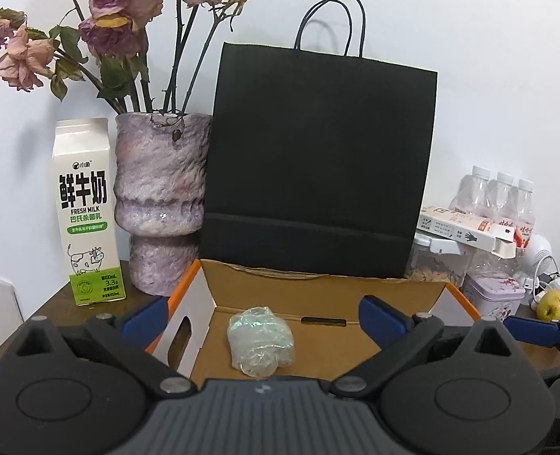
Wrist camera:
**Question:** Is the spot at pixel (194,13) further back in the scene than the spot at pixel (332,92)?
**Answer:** no

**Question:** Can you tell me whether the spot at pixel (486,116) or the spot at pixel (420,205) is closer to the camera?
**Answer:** spot at pixel (420,205)

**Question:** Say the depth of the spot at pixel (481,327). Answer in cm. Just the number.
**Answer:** 7.9

